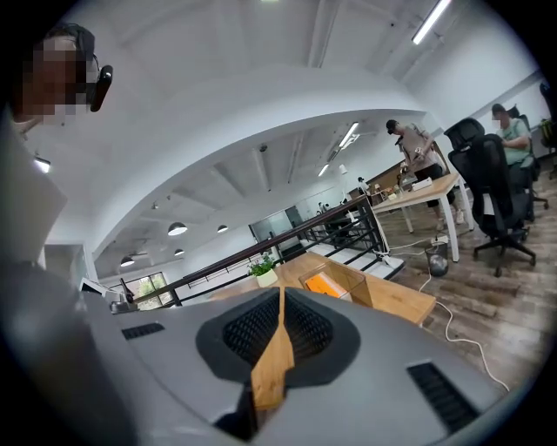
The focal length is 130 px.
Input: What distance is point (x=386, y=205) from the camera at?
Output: 147.3 cm or so.
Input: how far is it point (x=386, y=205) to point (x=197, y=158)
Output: roughly 243.8 cm
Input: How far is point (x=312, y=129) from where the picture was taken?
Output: I'd estimate 342.0 cm.
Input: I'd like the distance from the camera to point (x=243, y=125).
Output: I'd say 135.4 cm.
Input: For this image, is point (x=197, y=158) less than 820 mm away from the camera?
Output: No.
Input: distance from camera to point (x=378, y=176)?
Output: Approximately 415.3 cm.
